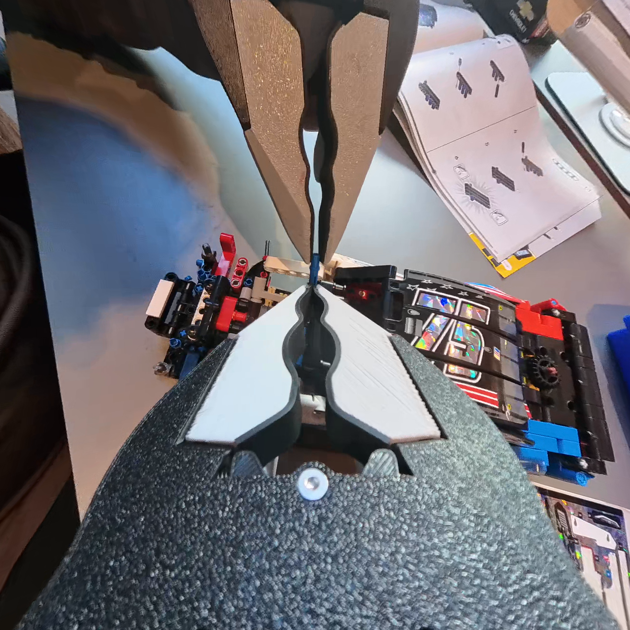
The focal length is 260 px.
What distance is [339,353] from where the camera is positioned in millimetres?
91

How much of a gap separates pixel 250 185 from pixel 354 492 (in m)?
0.243

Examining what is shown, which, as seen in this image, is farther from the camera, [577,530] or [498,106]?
[498,106]

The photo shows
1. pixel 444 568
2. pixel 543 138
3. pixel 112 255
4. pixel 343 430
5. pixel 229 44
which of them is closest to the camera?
pixel 444 568

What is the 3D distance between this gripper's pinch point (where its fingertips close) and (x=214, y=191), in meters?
0.144

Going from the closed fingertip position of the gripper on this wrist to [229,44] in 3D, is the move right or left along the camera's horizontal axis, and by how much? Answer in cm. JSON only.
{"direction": "left", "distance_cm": 3.2}

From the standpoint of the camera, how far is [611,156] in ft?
1.139

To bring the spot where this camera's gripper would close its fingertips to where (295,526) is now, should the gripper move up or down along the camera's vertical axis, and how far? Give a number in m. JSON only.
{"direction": "down", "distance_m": 0.051}

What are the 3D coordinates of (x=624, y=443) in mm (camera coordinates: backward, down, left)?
(-221, 108, -259)

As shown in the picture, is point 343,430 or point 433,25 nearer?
point 343,430

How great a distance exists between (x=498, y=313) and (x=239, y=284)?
0.163 m

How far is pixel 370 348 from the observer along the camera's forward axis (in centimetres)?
9.2

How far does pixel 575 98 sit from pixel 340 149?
1.631 feet

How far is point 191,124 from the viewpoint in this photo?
24.1cm

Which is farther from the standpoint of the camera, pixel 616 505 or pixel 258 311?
pixel 616 505

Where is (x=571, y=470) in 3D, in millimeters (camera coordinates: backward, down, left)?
(-158, 93, -153)

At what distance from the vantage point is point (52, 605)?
4.1 centimetres

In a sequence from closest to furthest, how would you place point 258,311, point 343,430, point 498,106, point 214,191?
point 343,430 → point 258,311 → point 214,191 → point 498,106

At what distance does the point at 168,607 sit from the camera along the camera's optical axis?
0.038 metres

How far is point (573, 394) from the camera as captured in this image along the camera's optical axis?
0.171 metres

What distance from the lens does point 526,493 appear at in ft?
0.177

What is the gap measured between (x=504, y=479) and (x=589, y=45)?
47.6 cm

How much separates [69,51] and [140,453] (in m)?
0.374

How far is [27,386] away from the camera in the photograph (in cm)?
18.7

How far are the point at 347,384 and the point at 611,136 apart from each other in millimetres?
553

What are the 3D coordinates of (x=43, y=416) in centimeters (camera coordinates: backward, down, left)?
(-19.9, 7.7, 20.5)

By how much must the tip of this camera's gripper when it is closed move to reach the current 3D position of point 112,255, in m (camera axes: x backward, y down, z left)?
(-0.039, -0.029, 0.146)
